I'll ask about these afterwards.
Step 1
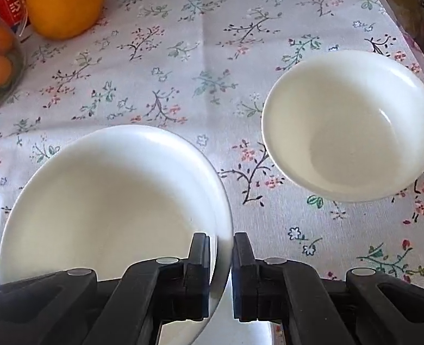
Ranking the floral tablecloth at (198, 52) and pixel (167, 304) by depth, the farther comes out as the floral tablecloth at (198, 52).
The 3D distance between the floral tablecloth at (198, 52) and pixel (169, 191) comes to 9.5 inches.
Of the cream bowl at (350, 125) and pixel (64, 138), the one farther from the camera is pixel (64, 138).
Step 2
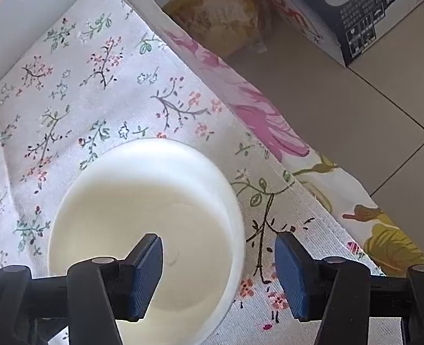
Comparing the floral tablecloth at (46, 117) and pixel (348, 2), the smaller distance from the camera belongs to the floral tablecloth at (46, 117).
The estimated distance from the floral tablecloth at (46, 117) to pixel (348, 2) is 15.8 inches.
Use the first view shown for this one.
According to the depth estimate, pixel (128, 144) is 6.6 inches from the camera.
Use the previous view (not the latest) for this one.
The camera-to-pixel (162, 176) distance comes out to 6.6 inches.
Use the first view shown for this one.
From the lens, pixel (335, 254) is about 9.6 inches away.
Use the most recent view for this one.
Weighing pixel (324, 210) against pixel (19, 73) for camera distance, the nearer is pixel (324, 210).
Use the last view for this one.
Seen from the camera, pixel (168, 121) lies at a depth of 10.6 inches.
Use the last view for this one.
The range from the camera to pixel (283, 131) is 9.7 inches.
